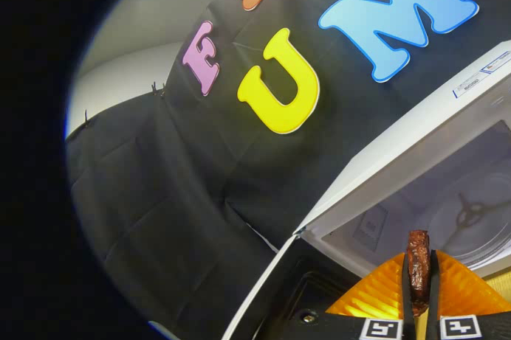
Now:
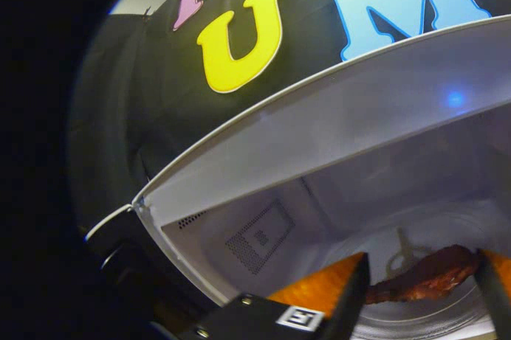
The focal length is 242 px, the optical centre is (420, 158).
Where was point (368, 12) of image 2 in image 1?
[377, 36]
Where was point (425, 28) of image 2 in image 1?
[428, 35]
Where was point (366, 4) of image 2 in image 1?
[372, 28]
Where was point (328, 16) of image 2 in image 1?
[346, 48]
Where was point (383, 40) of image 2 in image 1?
[401, 56]
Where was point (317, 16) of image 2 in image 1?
[336, 51]
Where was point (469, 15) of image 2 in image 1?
[459, 10]
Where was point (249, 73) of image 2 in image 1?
[304, 111]
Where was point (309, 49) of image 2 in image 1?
[343, 79]
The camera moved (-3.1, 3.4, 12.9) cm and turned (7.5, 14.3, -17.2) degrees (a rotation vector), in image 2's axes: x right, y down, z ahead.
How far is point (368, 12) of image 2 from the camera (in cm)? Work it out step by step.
Match in image 1: (377, 36)
Lens distortion: too large to triangulate
Estimated depth ≈ 42.4 cm
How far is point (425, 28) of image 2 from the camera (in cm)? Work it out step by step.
Match in image 1: (428, 35)
Lens distortion: too large to triangulate
Estimated depth ≈ 44.3 cm
